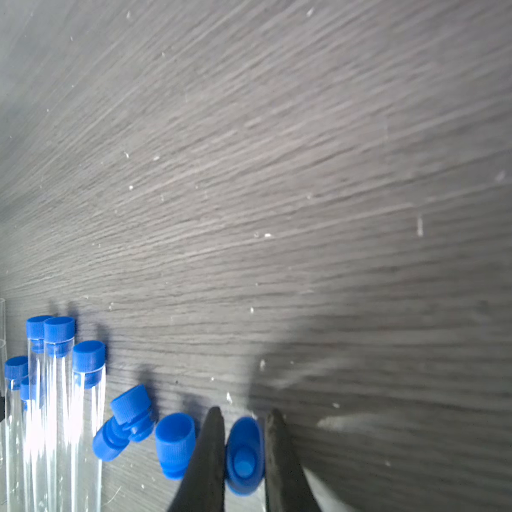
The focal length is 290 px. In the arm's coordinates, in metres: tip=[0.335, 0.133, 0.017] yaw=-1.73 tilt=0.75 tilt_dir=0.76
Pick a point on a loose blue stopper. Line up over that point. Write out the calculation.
Loose blue stopper: at (245, 456)
Spot straight below the gripper: (257, 421)
Offset right in the image ≈ 0.006 m (as if seen from straight overhead; perspective puts the point's pixel left of the landing spot)
Offset up in the image ≈ 0.000 m
Image right, in the arm's axes = (cos(yaw), sin(yaw)) = (cos(-1.73), sin(-1.73)) = (-0.159, -0.987)
Image up, in the arm's axes = (-sin(yaw), cos(yaw)) = (0.987, -0.159)
Move = offset right × image right + offset up × image up = 0.006 × (-0.159, -0.987) + 0.000 × (0.987, -0.159) = (-0.001, -0.006) m
New position = tip + move = (0.335, 0.133) + (-0.001, -0.006) = (0.334, 0.127) m
Distance to move = √((-0.001)² + (-0.006)²) = 0.006 m
Lined up before the move (within 0.02 m)? 0.006 < 0.02, so yes
